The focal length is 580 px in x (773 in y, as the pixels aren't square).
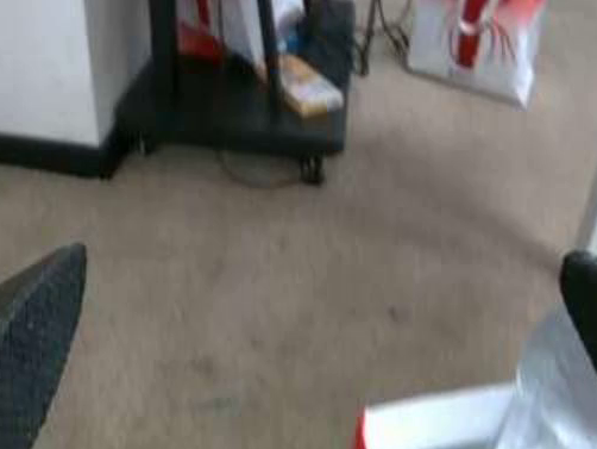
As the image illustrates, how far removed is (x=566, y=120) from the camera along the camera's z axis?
1334mm

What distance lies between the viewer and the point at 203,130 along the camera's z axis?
1.017 m

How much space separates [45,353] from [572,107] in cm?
146.7

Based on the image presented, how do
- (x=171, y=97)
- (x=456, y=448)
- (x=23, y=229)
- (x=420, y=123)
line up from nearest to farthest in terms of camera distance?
(x=456, y=448), (x=23, y=229), (x=171, y=97), (x=420, y=123)

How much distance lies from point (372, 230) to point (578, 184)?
17.82 inches

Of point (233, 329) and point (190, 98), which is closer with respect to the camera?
point (233, 329)

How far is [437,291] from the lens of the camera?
0.870 metres

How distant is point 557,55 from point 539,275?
891 mm

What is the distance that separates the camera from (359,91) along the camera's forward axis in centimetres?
134.5

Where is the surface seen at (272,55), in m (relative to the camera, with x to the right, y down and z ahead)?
(-0.046, -0.221, 1.019)

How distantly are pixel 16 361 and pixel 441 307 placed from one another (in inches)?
31.51

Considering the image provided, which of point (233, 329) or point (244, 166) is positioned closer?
point (233, 329)

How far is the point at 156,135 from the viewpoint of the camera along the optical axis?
1034 millimetres

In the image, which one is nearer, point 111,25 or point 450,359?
point 450,359

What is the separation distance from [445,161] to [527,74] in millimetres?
358

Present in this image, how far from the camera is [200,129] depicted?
1017 mm

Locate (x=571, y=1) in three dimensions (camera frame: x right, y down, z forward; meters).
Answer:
(0.923, -0.564, 2.003)

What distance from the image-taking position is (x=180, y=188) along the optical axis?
1005 mm

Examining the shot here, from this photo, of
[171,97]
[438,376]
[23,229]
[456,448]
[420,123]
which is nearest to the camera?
[456,448]

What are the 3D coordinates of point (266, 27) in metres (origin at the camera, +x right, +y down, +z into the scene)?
(-0.055, -0.253, 0.999)

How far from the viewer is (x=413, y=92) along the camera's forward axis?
1373mm

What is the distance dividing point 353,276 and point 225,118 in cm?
33.3

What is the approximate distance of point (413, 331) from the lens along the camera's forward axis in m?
0.803
